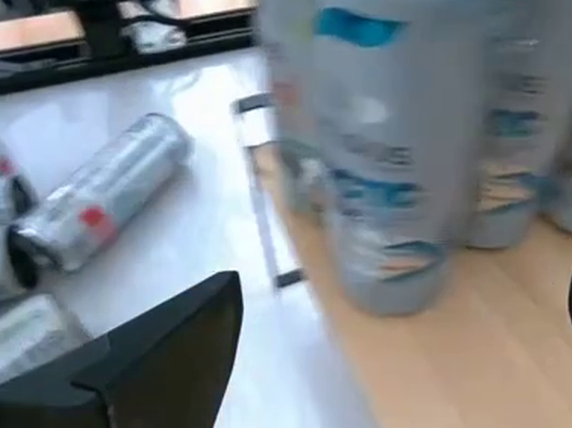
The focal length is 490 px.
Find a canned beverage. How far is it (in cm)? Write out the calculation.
Location: (76, 223)
Edge pixels: (85, 165), (131, 218)
Apparent span = √((131 - 85)² + (218 - 165)²) = 70 px
Real span ≈ 5.7 cm
Distance from the camera = focal length × real span / apparent span = 490 × 5.7 / 70 = 39.9 cm
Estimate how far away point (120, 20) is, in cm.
56.3
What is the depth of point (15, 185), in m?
0.411
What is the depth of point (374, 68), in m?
0.131
